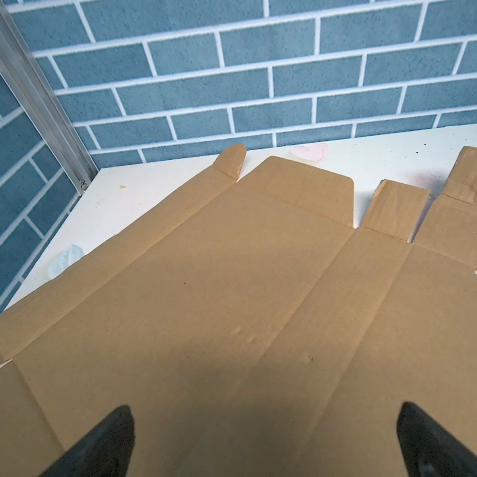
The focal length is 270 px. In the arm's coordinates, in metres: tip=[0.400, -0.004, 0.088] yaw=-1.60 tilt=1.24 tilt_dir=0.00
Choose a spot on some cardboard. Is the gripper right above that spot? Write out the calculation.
Cardboard: pixel (263, 323)
Where the gripper would land: (272, 462)
Gap right in the picture ≈ -0.004 m
Gap up in the picture ≈ 0.082 m
Picture right, in the arm's axes = (cos(yaw), sin(yaw)) = (cos(-1.60), sin(-1.60)) = (-0.029, -1.000)
Picture up, in the arm's axes = (-sin(yaw), cos(yaw)) = (1.000, -0.029)
Move = gap right × picture right + gap up × picture up = -0.004 × (-0.029, -1.000) + 0.082 × (1.000, -0.029) = (0.082, 0.002) m
New position = tip + move = (0.400, -0.004) + (0.082, 0.002) = (0.482, -0.002) m
Distance to move = √(0.082² + 0.002²) = 0.082 m
Lined up (within 0.02 m)? 0.082 ≥ 0.02, so no
